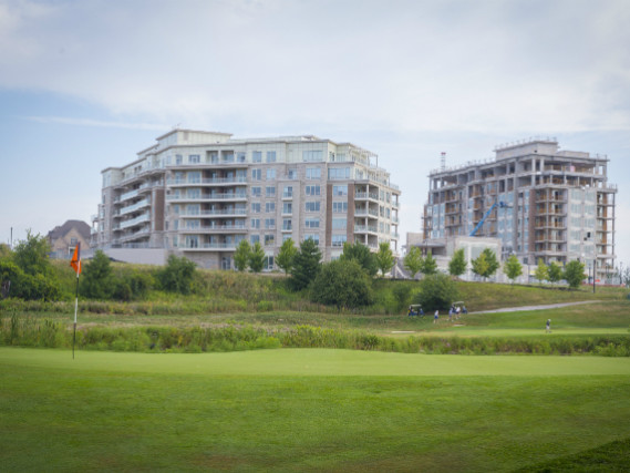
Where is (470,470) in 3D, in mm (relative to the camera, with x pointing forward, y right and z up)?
(7273, 1692, -2551)

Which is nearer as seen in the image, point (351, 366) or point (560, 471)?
point (560, 471)

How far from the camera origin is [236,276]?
71923 millimetres

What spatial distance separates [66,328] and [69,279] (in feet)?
114

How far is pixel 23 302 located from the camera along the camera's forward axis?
46.5 metres

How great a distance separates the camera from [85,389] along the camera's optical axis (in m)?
11.1

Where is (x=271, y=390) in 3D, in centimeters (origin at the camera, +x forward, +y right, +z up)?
(1149, -74, -264)

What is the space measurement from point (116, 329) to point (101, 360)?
497 inches

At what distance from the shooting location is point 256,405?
10245mm

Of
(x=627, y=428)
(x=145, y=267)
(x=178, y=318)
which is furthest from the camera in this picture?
(x=145, y=267)

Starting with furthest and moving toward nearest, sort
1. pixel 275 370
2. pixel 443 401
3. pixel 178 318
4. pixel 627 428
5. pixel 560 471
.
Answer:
pixel 178 318 > pixel 275 370 > pixel 443 401 > pixel 627 428 > pixel 560 471

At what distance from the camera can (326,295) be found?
63272 millimetres

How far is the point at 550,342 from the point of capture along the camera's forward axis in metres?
31.4

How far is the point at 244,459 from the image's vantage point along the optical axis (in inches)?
299

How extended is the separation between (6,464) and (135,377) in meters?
5.64

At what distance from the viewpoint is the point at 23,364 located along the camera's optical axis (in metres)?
14.1

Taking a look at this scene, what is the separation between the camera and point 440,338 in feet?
101

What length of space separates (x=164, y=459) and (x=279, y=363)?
952 centimetres

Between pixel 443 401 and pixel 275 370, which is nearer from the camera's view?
pixel 443 401

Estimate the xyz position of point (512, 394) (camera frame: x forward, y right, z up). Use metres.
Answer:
(11.08, 3.28, -2.64)

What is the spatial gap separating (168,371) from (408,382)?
503 cm

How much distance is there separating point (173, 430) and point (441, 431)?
11.6 feet
